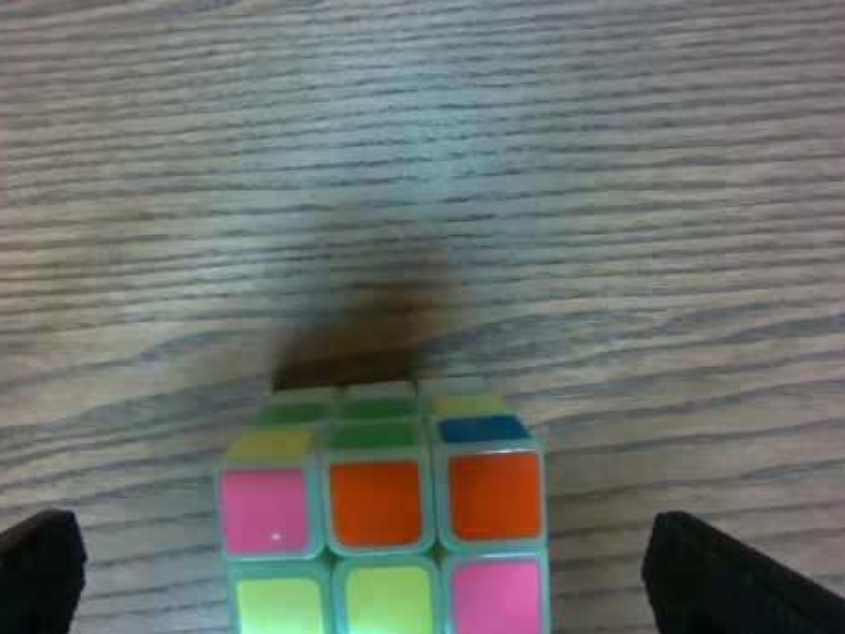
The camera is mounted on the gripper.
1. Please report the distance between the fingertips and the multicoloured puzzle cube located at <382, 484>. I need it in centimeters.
Roughly 1 centimeter.
